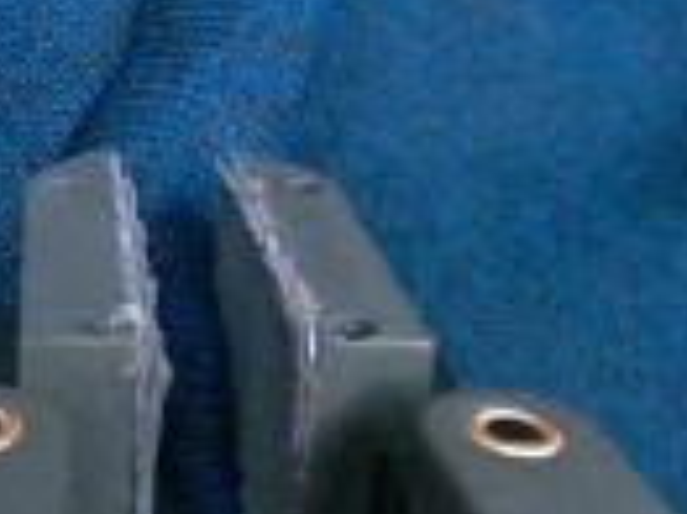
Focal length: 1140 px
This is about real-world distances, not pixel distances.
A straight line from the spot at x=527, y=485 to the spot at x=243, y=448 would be 2.9 cm long.
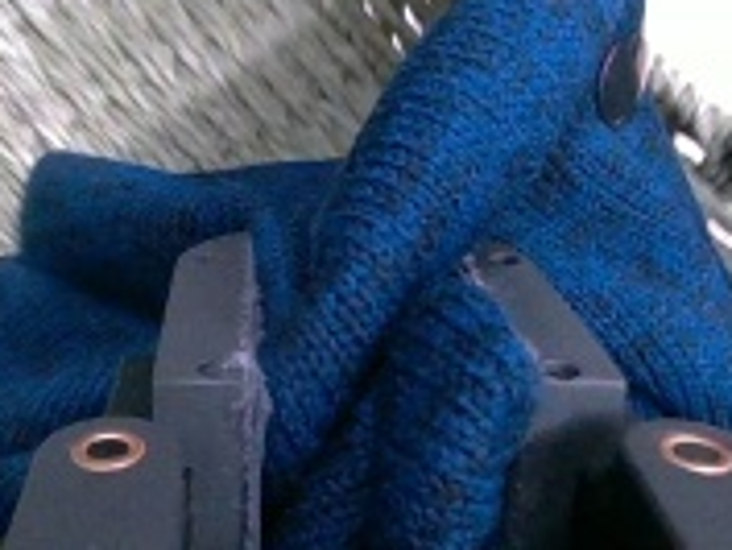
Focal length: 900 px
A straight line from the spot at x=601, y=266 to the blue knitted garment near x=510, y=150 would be 1.8 cm long.
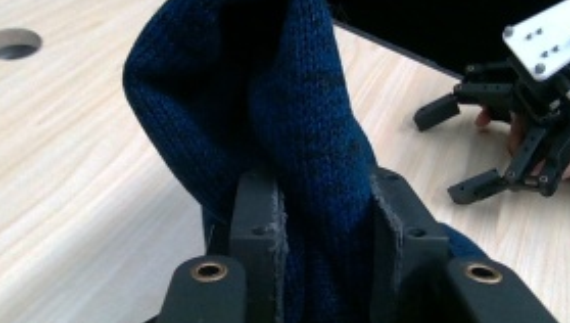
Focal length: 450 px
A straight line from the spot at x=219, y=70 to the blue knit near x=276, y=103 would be 2.9 cm long.
